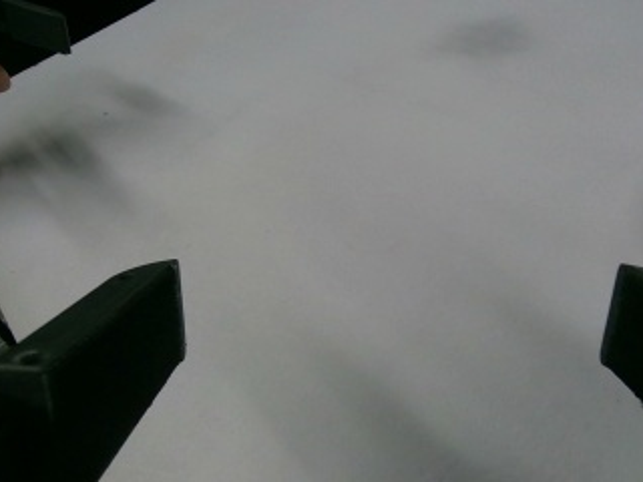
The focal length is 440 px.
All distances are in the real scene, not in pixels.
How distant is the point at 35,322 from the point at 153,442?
114mm

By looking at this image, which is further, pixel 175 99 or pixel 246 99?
pixel 175 99

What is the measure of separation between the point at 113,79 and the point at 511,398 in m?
0.44

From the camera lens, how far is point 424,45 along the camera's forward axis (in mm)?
322

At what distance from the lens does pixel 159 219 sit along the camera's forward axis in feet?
0.91

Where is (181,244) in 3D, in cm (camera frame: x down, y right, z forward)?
(0.2, -8.1, 25.9)

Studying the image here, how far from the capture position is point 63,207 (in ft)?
1.03

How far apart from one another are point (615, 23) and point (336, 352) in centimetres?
28.7

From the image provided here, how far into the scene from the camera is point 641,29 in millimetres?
269

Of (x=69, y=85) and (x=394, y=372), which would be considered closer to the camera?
(x=394, y=372)

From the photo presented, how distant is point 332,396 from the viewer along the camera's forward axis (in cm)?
17.8

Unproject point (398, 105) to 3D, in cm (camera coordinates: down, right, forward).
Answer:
(-8.9, 5.1, 28.5)

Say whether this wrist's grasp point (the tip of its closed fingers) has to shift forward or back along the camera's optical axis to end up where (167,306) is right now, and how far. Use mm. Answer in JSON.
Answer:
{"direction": "back", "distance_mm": 34}

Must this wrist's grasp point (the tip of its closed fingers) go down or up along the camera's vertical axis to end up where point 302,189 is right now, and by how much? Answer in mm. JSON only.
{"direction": "up", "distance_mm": 37}

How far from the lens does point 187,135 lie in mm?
329

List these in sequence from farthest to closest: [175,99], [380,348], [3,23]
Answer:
[175,99] → [3,23] → [380,348]

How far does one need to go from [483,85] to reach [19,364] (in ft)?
0.94

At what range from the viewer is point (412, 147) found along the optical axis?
256 millimetres

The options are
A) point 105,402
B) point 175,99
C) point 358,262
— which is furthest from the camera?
point 175,99

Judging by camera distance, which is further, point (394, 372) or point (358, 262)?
point (358, 262)

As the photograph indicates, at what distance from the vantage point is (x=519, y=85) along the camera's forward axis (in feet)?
0.87

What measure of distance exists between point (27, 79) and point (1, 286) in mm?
307

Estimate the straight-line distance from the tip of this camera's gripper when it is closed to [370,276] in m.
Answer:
0.10

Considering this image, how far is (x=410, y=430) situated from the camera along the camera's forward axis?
0.16m

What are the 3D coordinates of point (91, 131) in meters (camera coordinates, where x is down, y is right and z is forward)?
(-0.091, -0.190, 0.372)

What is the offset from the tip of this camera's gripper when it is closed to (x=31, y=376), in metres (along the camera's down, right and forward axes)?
(0.009, -0.049, -0.060)

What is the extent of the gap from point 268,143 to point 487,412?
0.21 meters
